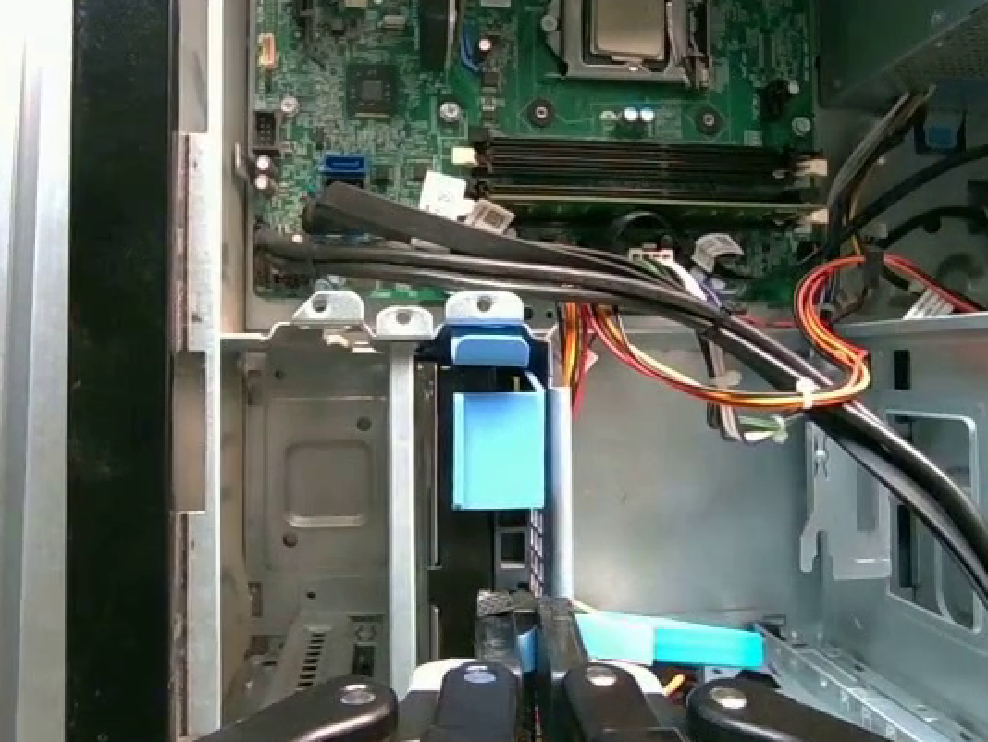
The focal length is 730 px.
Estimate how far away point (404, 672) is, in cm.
16.2
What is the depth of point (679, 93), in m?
0.317
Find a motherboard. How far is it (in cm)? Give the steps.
Pixel: (576, 60)
Opposite edges: (254, 85), (813, 85)
Apparent size = 813 - 254 = 559 px
Actual size: about 24.4 cm
Distance from the camera = focal length * actual size / apparent size = 730 * 24.4 / 559 = 31.9 cm
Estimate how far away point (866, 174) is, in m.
0.318
